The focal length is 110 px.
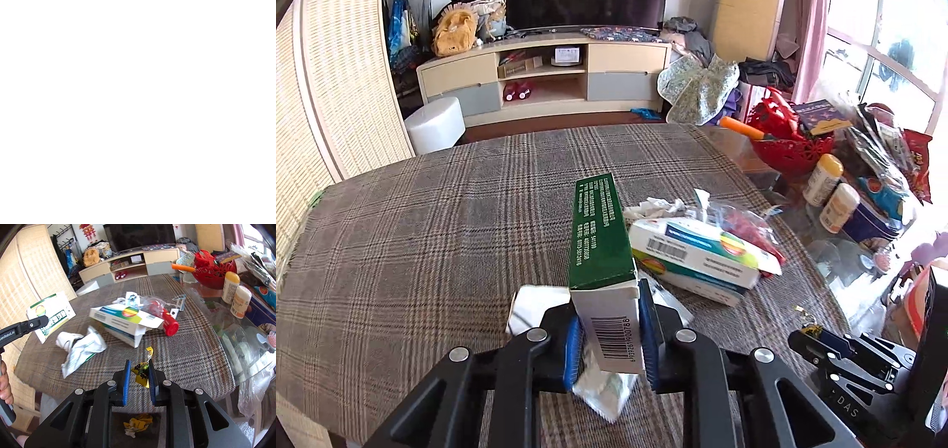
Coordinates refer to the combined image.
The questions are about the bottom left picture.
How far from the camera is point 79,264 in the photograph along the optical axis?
1.390 metres

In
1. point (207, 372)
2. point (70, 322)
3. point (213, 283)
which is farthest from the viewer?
point (70, 322)

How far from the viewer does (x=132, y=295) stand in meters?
0.230

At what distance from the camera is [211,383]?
129 mm

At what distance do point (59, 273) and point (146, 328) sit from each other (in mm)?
1268

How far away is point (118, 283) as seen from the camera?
19.05 inches

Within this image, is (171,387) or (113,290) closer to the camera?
(171,387)

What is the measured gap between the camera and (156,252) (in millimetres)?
1031

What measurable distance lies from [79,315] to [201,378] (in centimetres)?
43.0

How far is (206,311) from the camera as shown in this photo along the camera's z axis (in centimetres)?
35.8

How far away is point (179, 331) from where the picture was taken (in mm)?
211

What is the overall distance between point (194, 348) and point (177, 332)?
52 millimetres

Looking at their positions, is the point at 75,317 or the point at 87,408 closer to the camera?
the point at 87,408

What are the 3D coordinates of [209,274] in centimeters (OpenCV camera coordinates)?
(23.3, -20.3, 24.0)

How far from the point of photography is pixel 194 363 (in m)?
0.161

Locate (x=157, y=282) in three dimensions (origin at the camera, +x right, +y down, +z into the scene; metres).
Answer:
(0.080, -0.222, 0.387)

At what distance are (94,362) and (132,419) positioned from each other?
14.0cm
